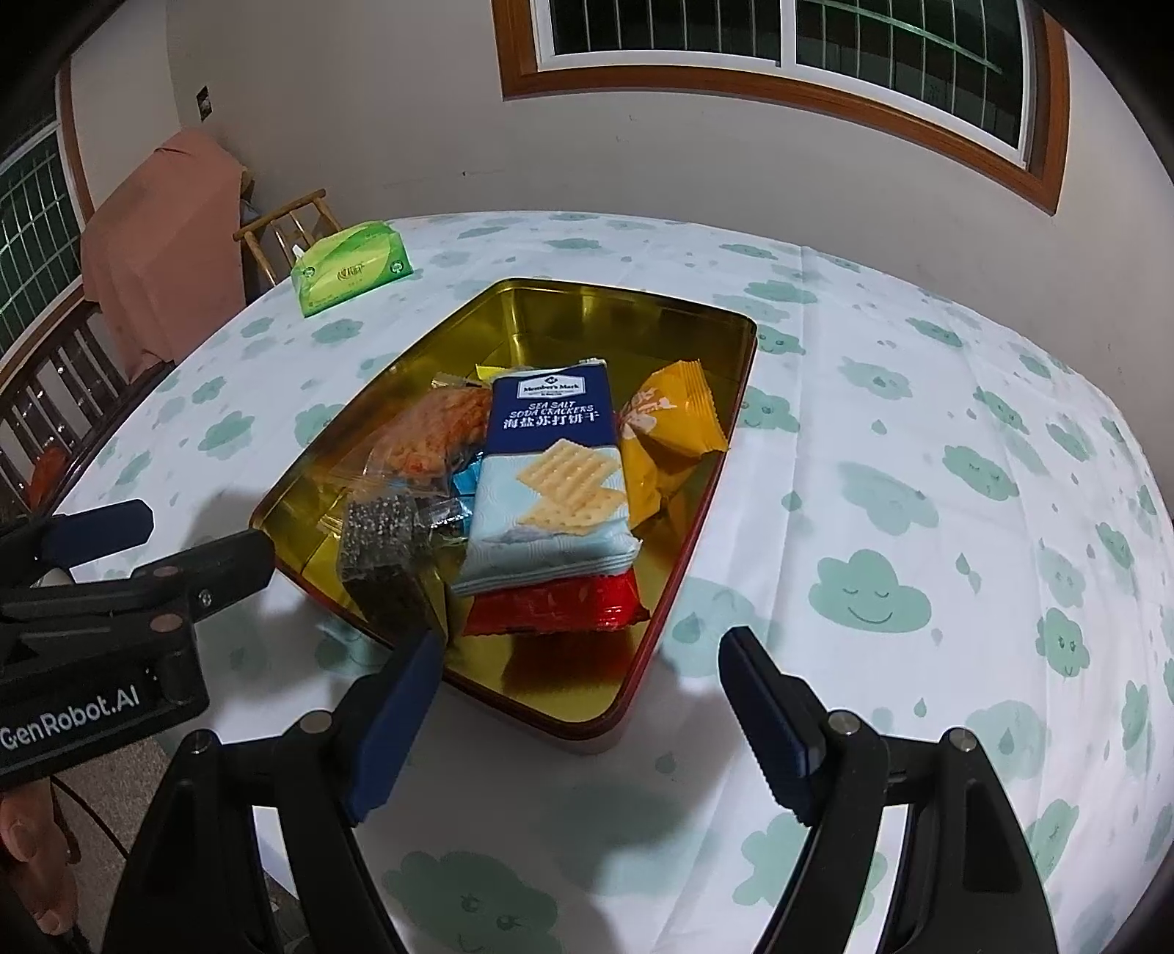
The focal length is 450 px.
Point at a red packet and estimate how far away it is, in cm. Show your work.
Pixel: (577, 604)
Opposite edges: (466, 622), (639, 597)
Apparent span = sqrt((639 - 466)**2 + (622 - 597)**2) = 175 px
Real span ~ 5.9 cm
Distance from the camera = focal length * real span / apparent span = 450 * 5.9 / 175 = 15.2 cm
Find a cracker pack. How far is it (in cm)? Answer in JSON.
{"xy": [552, 501], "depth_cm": 15.0}
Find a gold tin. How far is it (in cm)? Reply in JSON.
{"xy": [569, 684], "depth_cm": 16.4}
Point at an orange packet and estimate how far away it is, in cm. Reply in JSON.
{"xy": [670, 425], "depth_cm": 17.5}
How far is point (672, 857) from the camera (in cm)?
12.0
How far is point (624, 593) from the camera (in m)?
0.145
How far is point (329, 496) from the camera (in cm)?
20.3
